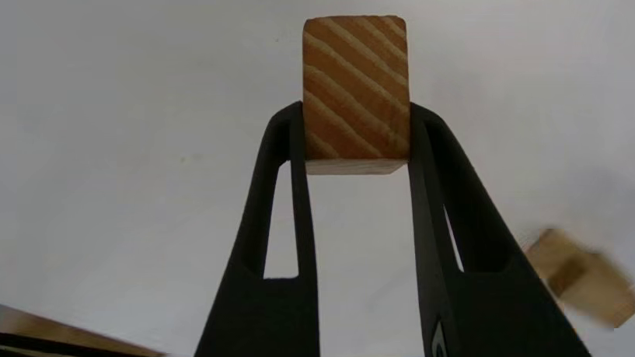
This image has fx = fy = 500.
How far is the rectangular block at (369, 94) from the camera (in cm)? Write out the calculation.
Real span ≈ 2.4 cm
Opposite edges: (303, 94), (408, 94)
Apparent span = 408 − 303 = 105 px
Depth = focal length × real span / apparent span = 500 × 2.4 / 105 = 11.4 cm
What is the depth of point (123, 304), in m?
0.338
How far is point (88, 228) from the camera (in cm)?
30.8
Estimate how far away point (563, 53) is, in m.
0.287
